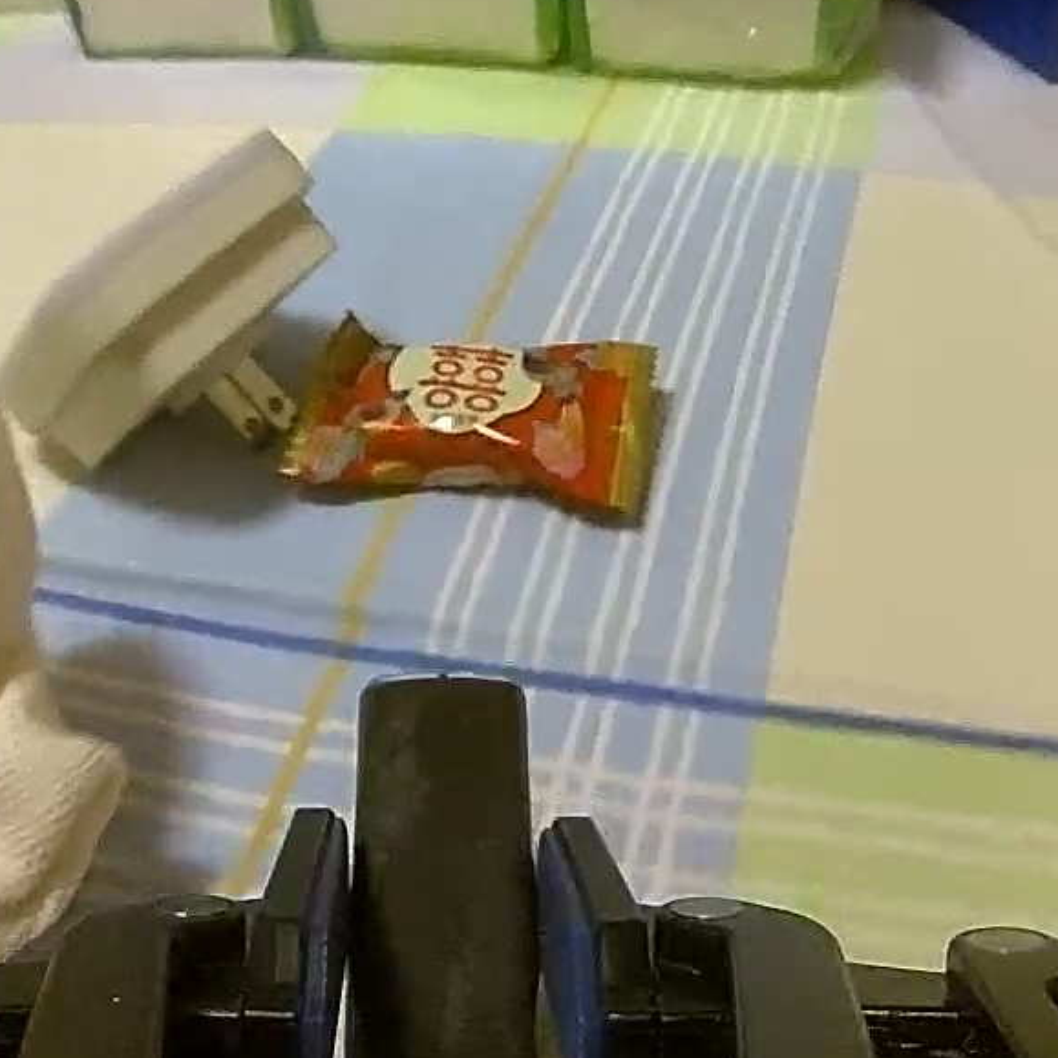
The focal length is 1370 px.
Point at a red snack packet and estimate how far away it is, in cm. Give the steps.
Position in the image: (550, 423)
Endpoints: (304, 398), (650, 432)
Size in pixels = sqrt((650 - 304)^2 + (432 - 398)^2) = 348 px
Real size ≈ 6.9 cm
Depth = focal length * real size / size in pixels = 1370 * 6.9 / 348 = 27.2 cm
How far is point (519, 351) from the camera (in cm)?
27.2
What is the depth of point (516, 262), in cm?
32.3
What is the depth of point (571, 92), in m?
0.382
